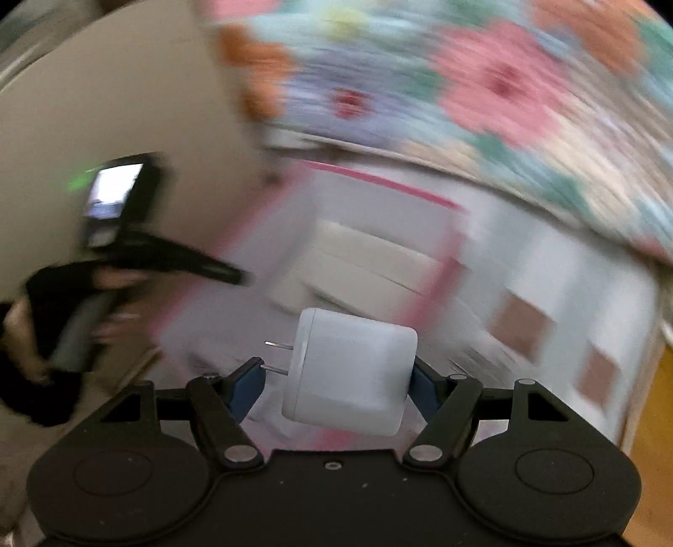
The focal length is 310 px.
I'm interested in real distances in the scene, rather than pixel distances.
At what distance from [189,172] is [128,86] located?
0.442ft

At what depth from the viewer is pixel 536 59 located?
0.644 feet

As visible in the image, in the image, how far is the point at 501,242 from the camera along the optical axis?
352 mm

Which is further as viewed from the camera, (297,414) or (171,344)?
(171,344)

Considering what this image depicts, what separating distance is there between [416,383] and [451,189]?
33.4 cm

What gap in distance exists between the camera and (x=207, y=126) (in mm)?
309

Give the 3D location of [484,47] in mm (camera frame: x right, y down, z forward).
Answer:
(164, -264, 230)

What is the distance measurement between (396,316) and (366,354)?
0.718ft

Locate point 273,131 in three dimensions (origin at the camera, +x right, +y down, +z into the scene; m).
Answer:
(-0.082, -0.225, 0.395)

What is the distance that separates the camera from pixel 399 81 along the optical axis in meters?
0.302

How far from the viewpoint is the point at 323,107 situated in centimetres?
34.5

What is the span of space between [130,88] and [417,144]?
13.14 inches

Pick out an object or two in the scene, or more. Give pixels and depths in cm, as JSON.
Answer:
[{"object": "white charger", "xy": [348, 370], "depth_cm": 12.3}]

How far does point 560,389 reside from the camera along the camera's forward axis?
0.260 metres

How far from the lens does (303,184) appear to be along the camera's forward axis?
0.374m

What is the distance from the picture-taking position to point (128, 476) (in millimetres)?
43

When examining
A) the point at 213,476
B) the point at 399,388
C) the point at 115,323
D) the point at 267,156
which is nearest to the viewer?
the point at 213,476

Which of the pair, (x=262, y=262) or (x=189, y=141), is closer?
(x=189, y=141)
